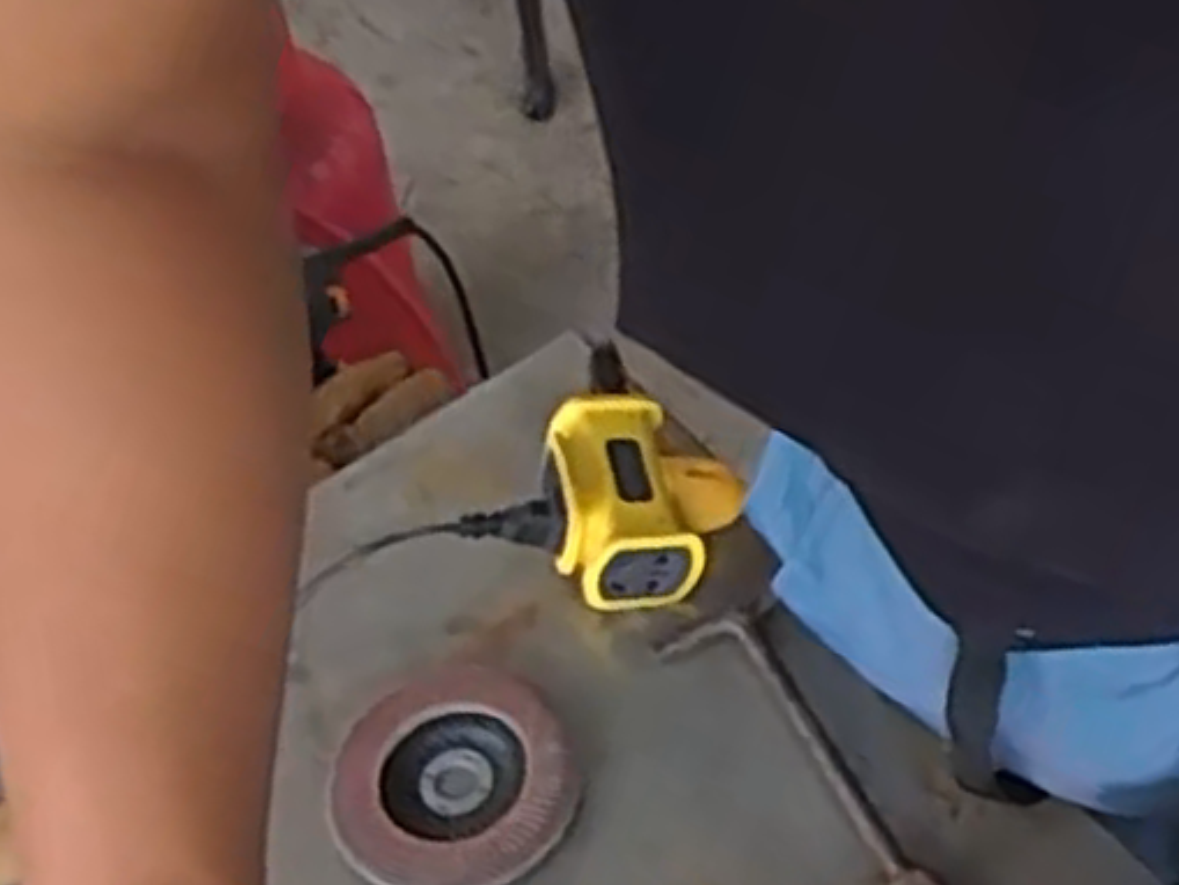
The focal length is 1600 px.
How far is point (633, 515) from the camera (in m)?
0.661
